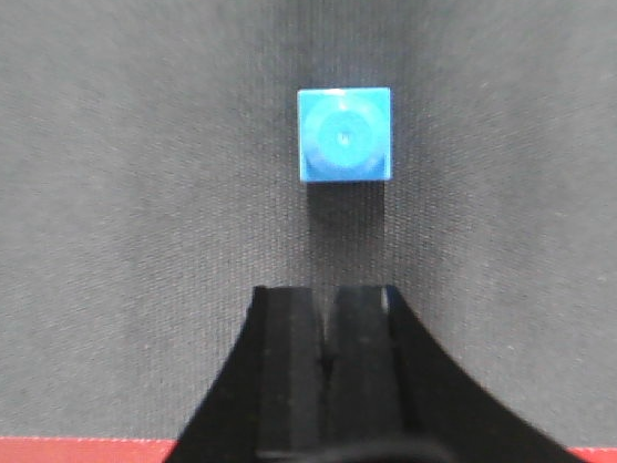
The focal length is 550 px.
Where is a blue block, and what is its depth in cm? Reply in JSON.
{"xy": [345, 122], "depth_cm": 19.5}
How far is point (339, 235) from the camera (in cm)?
22.2
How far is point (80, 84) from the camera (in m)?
0.22
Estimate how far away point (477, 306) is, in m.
0.22
